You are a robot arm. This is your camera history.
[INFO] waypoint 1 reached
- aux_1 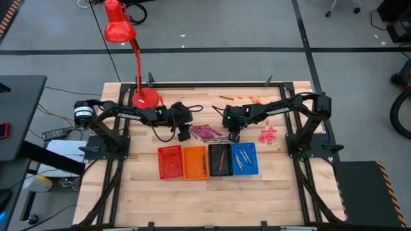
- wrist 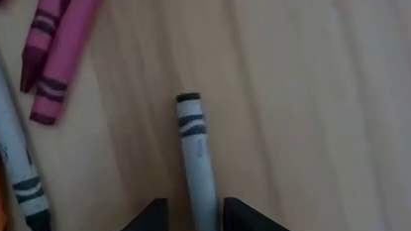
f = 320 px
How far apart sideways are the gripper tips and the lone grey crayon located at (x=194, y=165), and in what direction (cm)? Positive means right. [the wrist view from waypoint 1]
-0.1
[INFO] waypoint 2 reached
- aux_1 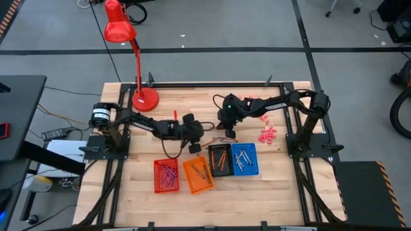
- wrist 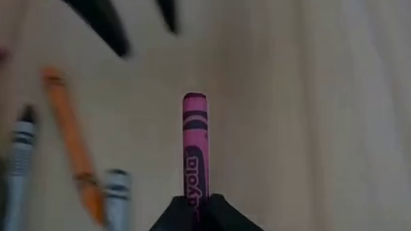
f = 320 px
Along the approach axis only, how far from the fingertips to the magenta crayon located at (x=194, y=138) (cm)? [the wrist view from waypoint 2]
0.5
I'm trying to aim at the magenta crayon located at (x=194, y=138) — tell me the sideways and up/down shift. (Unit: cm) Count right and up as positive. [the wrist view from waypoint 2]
-0.1, 2.4
